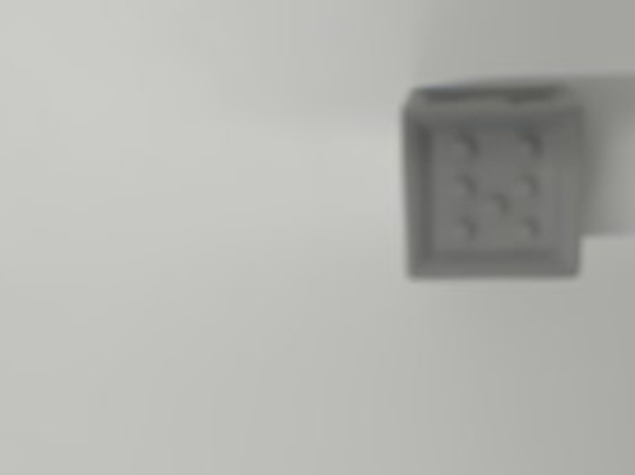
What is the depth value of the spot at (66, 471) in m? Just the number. 0.455
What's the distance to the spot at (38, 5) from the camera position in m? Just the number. 0.419
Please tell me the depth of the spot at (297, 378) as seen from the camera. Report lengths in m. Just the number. 0.434
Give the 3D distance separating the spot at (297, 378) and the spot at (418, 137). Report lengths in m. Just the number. 0.119
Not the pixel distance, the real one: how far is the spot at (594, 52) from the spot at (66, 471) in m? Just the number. 0.249
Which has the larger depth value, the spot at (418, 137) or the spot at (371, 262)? spot at (371, 262)
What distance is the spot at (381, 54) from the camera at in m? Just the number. 0.404
